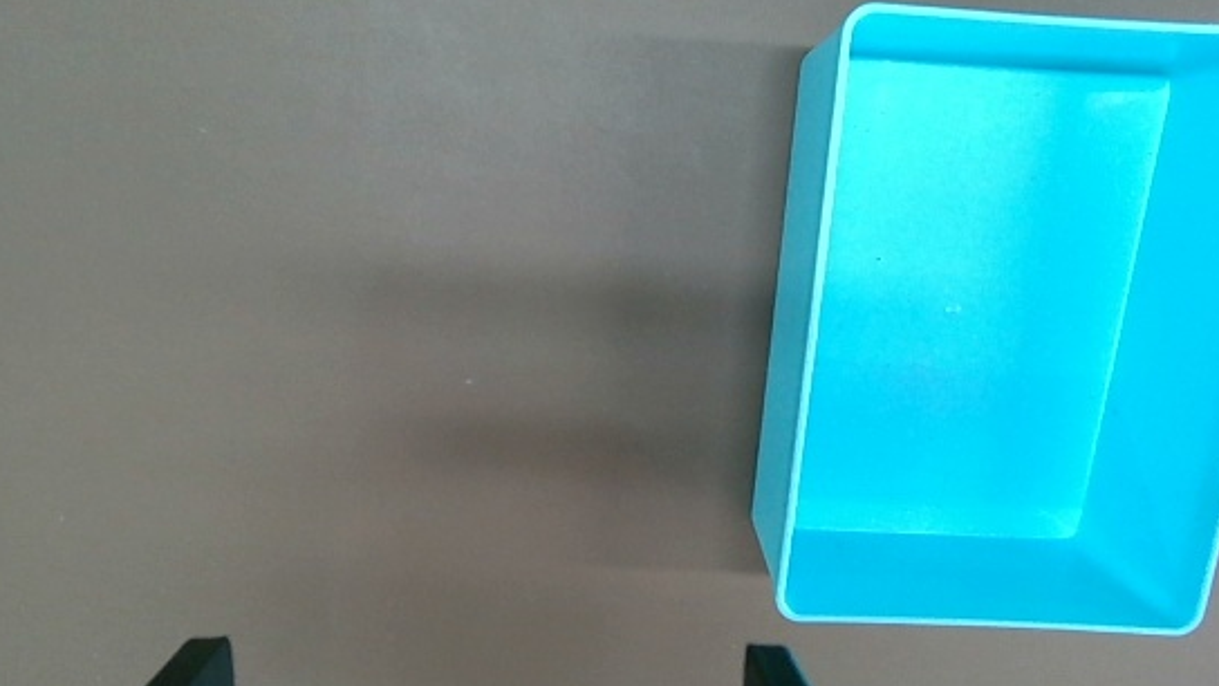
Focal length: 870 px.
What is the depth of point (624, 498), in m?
0.56
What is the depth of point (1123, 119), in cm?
51.3
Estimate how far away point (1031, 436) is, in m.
0.56
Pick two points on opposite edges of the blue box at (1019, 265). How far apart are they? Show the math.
Real size ≈ 31.9 cm
Edges: (996, 623), (1035, 17)
Size in the image = √((1035 - 996)² + (623 - 17)²) = 607 px
